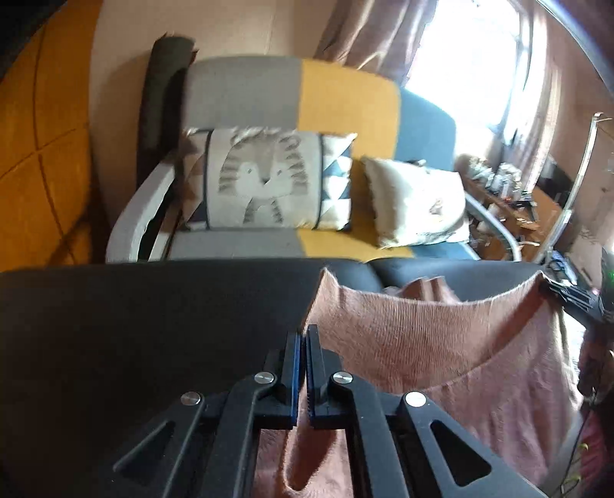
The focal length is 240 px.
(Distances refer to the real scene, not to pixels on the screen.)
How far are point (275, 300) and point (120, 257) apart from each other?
0.925ft

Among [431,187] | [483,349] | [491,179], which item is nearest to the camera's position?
[483,349]

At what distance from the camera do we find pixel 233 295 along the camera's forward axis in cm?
26.5

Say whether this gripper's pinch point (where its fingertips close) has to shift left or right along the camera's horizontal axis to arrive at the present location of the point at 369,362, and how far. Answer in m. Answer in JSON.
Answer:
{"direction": "right", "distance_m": 0.055}

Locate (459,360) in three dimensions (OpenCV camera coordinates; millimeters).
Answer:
(155, 92, 181)

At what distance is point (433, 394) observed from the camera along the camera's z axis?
0.173 meters

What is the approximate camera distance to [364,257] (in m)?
0.667

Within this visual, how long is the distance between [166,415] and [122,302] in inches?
9.71

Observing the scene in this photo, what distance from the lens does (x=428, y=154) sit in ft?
2.597

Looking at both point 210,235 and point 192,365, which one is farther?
point 210,235

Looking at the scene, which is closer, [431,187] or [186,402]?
[186,402]

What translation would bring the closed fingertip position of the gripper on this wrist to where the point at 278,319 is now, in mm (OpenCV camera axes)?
(-26, 23, 121)

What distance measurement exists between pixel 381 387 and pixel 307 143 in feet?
2.043

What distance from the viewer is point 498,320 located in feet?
0.629

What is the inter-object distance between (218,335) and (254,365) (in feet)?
0.161

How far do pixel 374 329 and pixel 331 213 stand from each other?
54.8 cm

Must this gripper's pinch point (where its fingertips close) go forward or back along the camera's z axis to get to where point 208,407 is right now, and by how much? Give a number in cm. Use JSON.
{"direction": "back", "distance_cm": 6.4}

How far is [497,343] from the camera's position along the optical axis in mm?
186

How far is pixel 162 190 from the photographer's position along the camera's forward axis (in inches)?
19.07

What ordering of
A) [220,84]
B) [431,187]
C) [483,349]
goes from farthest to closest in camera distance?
[431,187]
[220,84]
[483,349]

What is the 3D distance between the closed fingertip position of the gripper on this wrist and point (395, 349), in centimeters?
9.9

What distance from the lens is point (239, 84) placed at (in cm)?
54.3

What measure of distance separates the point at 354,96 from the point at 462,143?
3.030 ft

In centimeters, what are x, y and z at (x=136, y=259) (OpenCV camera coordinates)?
(-29.3, -1.3, 34.2)

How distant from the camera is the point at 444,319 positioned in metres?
0.186

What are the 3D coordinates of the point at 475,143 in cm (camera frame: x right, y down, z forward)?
(111.3, -79.3, 104.9)

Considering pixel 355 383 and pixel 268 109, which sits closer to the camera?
pixel 355 383
